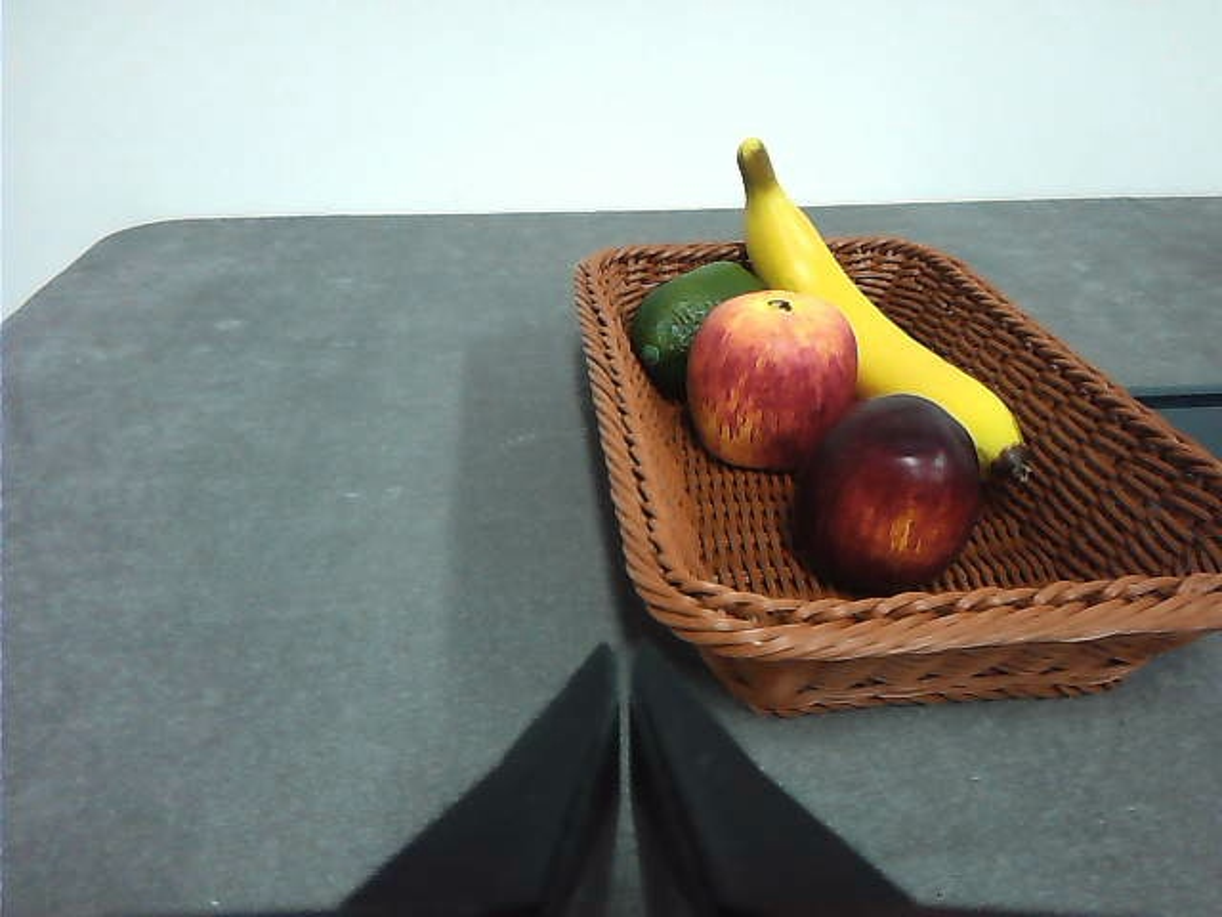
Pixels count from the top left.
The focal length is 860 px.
Q: hey, in this photo is the lime on the left or right side of the brown wicker basket at (1127,514)?
A: left
Q: On the screen, to get to the brown wicker basket at (1127,514), which vertical direction does the apple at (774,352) need to take?
A: down
Q: I'm curious, is the apple wider than 10 centimetres? Reply YES or NO.
A: NO
